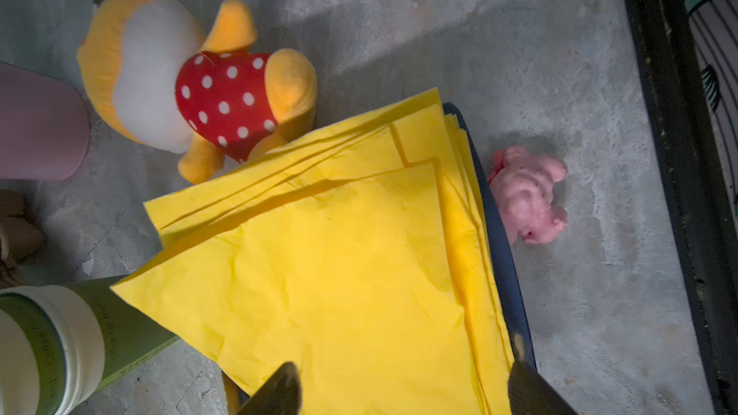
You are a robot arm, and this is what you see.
Answer right or left: where is the small pink toy relative to the yellow napkins located at <335, 272> in the photo? right
Toward the small pink toy, does the yellow napkins located at <335, 272> need to move up or down in the image? up
After a forward step of 140 mm, would the gripper's fingertips sit short of the yellow napkins located at <335, 272>? True or false? false
